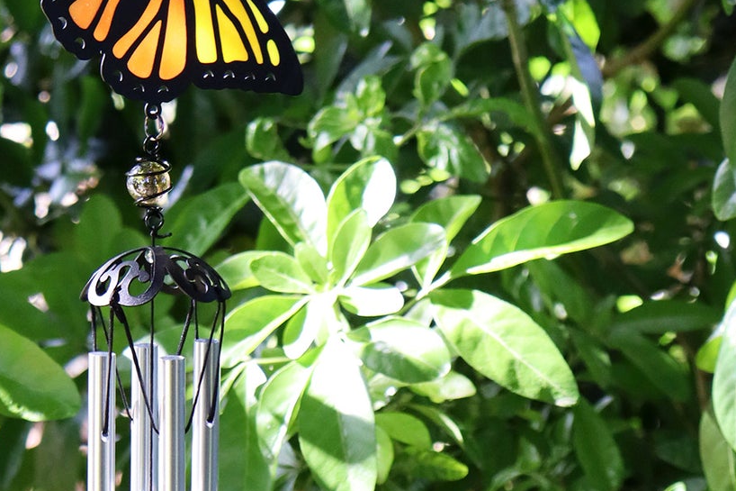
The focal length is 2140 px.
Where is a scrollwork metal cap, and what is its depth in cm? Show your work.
Pixel: (154, 278)
Edge pixels: (87, 280), (220, 276)
Size in the image = sqrt((220 - 87)^2 + (280 - 276)^2) = 133 px
Actual size: about 7.0 cm
Depth = focal length * actual size / size in the image = 2140 * 7.0 / 133 = 112.6 cm
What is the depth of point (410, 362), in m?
1.23
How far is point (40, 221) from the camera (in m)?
1.78
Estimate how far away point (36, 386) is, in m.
1.26
